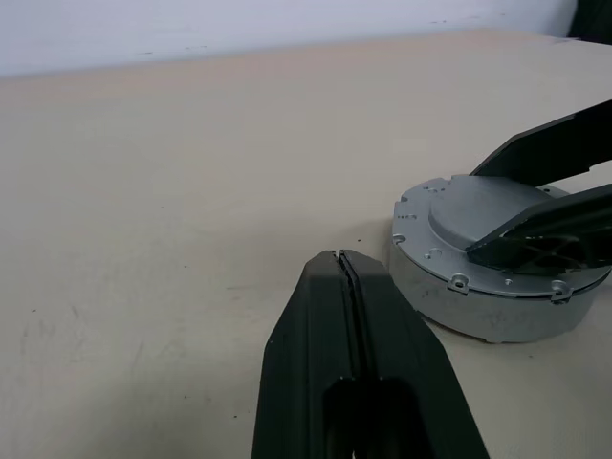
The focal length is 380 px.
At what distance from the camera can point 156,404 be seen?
0.432 ft

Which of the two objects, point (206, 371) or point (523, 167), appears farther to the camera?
point (523, 167)

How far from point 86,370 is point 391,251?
13.2cm

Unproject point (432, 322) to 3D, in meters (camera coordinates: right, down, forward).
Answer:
(0.053, 0.037, 0.155)

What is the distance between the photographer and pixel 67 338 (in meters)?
0.157

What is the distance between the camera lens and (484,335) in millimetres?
149

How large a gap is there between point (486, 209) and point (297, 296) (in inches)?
4.71

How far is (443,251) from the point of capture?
0.496 feet

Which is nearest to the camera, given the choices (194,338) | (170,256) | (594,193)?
(594,193)

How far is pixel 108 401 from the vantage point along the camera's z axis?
0.437ft

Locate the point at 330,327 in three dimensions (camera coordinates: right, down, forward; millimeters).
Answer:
(5, 16, 65)

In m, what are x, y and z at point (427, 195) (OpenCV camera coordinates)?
(0.060, -0.018, 0.182)

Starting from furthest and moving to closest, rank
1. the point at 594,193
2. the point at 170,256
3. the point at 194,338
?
the point at 170,256, the point at 194,338, the point at 594,193

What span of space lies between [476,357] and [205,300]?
4.63 inches

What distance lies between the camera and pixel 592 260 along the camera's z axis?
0.126 metres

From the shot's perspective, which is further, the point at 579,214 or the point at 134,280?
the point at 134,280

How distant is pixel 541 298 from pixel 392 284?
3.64 inches

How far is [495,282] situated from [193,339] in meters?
0.120

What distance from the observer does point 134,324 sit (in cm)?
16.3

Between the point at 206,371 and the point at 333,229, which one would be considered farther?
the point at 333,229

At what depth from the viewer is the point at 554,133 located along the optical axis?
0.548ft

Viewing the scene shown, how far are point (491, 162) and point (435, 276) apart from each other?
80 millimetres

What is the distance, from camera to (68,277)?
18.9 cm
